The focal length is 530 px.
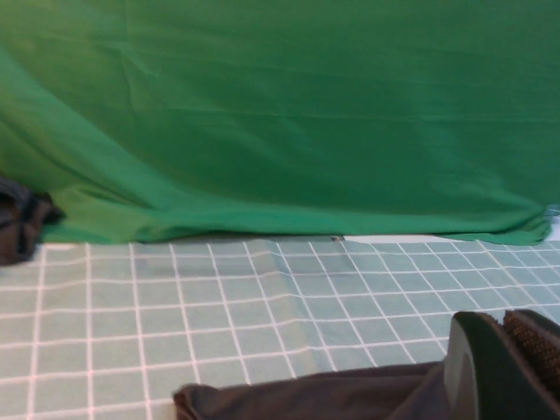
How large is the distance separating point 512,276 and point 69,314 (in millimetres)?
598

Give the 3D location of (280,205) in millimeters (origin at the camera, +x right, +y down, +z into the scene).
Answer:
(0, -6, 744)

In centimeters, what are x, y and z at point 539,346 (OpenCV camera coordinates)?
(4.9, 2.6, 9.8)

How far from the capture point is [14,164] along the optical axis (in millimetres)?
643

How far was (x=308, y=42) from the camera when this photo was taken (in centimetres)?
62.5

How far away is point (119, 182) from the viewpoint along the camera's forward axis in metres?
0.67

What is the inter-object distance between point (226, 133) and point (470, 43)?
0.33 meters

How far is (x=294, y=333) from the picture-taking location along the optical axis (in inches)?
22.83

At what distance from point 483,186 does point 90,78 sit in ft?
1.91

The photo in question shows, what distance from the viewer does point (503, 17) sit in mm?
664

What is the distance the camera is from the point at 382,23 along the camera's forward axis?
63.2cm

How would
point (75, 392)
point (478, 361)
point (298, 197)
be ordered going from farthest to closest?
1. point (298, 197)
2. point (75, 392)
3. point (478, 361)

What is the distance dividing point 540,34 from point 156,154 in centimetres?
52.5

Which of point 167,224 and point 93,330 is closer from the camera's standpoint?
point 93,330

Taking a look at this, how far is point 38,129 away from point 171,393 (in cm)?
34.1

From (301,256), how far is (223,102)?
0.22 metres

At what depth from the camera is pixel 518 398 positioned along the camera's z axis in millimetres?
83

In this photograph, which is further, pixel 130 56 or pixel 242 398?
pixel 130 56

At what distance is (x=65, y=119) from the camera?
2.040 ft

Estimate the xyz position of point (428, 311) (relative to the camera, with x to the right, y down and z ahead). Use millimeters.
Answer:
(187, 128, 659)

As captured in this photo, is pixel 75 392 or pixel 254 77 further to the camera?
pixel 254 77

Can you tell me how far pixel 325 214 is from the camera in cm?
76.1

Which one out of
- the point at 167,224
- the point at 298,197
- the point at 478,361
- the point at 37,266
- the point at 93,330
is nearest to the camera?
the point at 478,361
